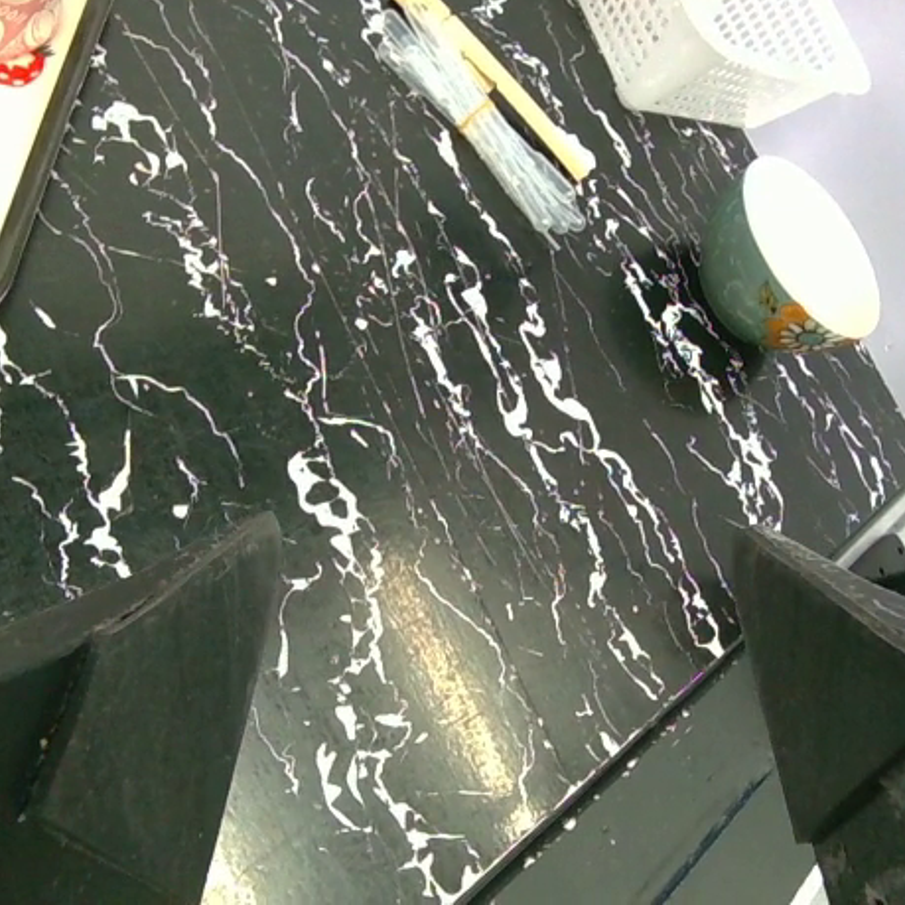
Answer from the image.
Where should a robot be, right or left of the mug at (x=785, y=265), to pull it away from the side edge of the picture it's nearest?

left

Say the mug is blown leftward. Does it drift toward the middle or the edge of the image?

the middle

